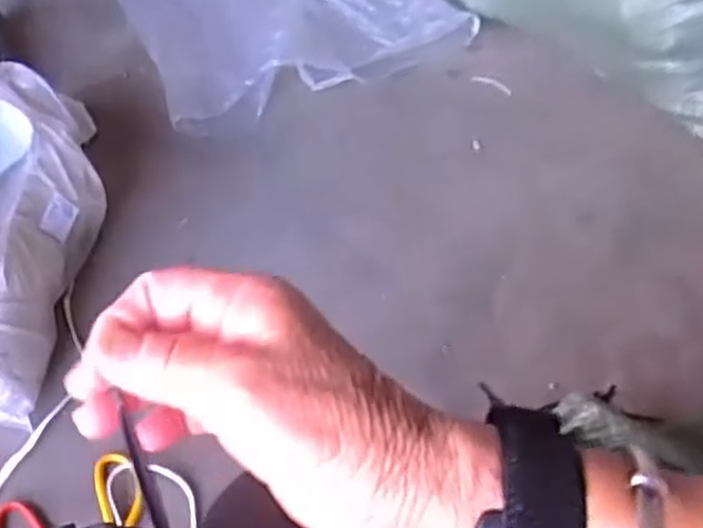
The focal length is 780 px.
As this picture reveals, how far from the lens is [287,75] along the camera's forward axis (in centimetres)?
128.3

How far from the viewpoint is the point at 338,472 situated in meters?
0.229

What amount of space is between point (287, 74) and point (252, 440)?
1112 mm

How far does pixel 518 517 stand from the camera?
0.736 ft

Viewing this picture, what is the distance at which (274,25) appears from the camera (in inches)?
55.33

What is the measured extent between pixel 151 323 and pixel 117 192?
87.5 centimetres

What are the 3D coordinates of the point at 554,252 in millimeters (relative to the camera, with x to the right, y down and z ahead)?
(247, -13, 1076)

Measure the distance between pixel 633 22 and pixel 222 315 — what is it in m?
1.043

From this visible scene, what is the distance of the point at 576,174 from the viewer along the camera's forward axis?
116.5cm

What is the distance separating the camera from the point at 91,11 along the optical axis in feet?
4.764

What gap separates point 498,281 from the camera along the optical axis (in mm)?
1030

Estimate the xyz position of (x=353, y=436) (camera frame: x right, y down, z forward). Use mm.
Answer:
(-1, 49, 227)

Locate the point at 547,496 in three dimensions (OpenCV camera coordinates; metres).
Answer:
(0.051, 0.064, 0.228)

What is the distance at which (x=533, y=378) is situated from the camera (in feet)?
3.194

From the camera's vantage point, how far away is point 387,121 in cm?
123.3

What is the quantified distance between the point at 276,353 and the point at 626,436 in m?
0.668
